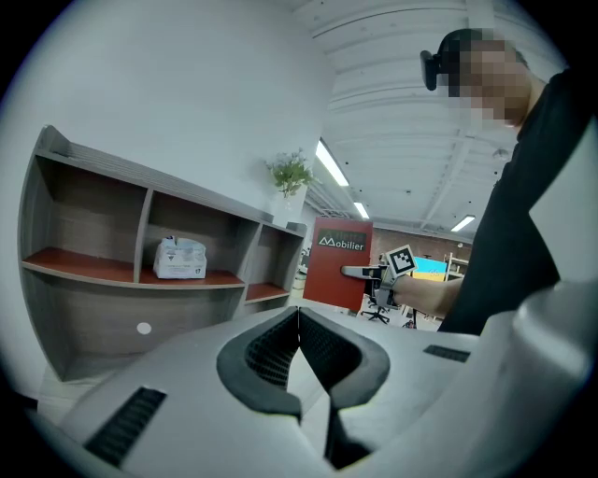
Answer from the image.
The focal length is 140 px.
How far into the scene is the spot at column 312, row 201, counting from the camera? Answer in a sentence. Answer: I'd estimate 168.1 inches.
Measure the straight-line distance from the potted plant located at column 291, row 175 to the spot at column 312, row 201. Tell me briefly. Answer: Best guess: 152.1 inches.
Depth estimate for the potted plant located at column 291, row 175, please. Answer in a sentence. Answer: It's roughly 21.4 inches from the lens.
